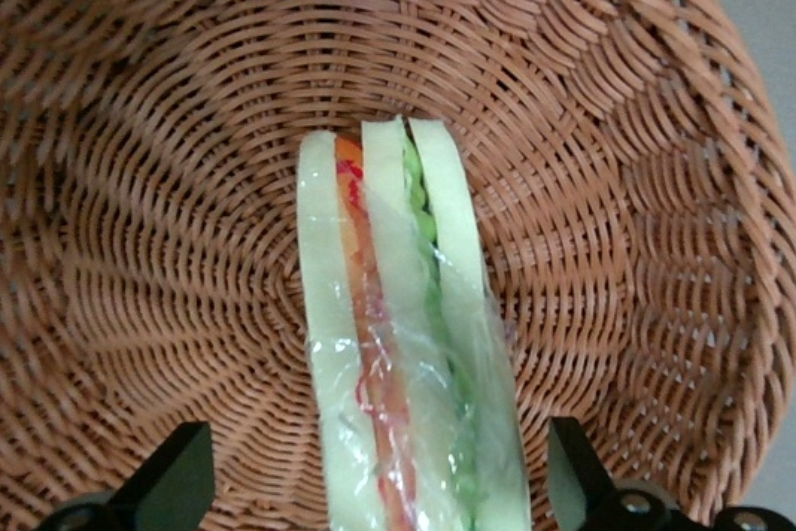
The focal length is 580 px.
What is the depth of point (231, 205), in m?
0.21
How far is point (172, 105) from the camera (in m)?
0.20
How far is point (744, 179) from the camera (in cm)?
16.0
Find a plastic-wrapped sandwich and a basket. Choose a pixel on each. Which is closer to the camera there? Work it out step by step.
Plastic-wrapped sandwich: at (424, 464), depth ≈ 15.3 cm
Basket: at (179, 21), depth ≈ 18.8 cm
Depths: 15.3 < 18.8
Closer to the camera: plastic-wrapped sandwich
